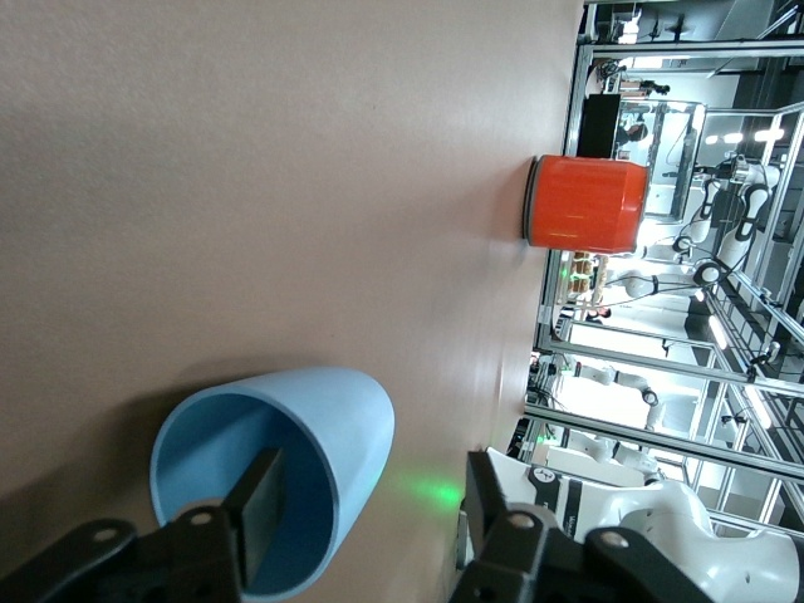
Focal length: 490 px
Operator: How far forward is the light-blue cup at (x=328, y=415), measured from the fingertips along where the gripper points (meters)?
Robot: 0.026 m from the fingertips.
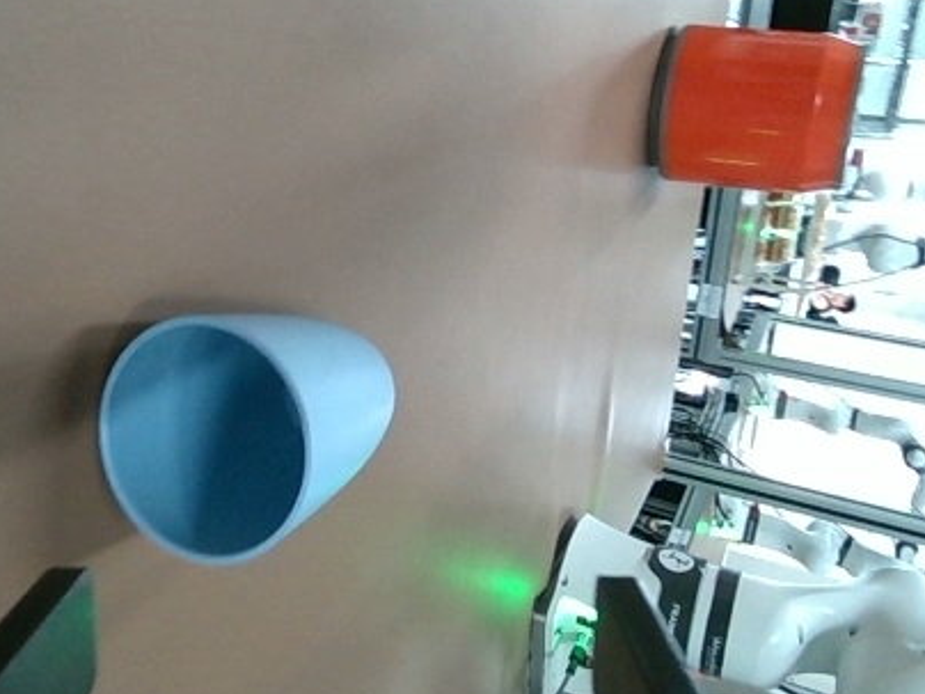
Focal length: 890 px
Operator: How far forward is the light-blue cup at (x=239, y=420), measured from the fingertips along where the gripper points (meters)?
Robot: 0.193 m from the fingertips.
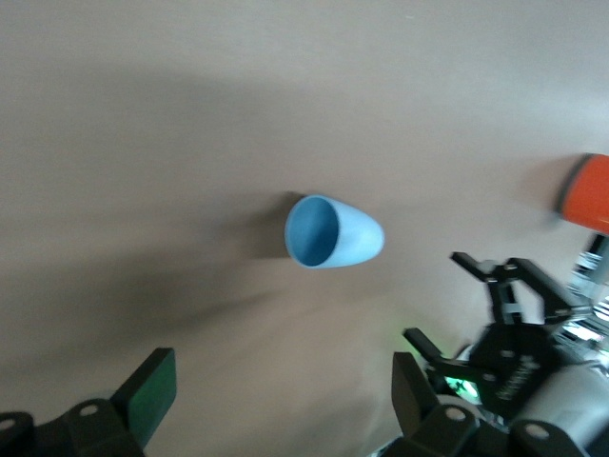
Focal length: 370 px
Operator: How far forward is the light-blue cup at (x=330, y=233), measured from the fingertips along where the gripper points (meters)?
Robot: 0.284 m from the fingertips.
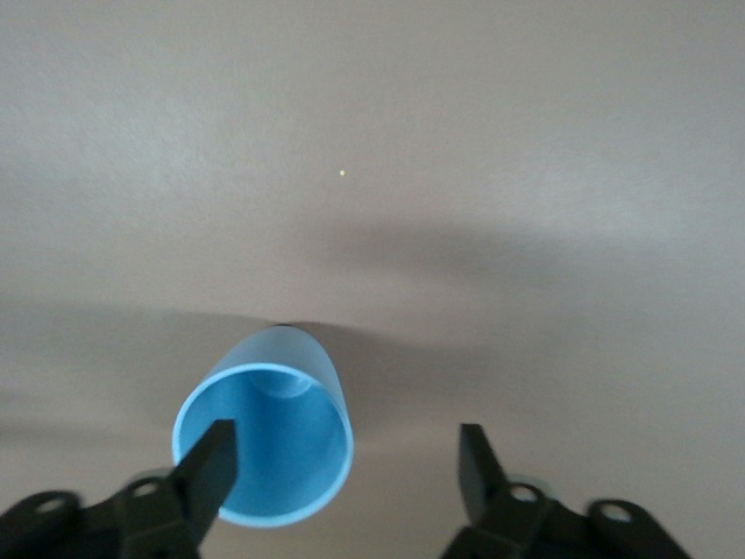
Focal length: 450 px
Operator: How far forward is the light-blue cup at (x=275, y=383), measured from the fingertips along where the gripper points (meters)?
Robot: 0.138 m from the fingertips.
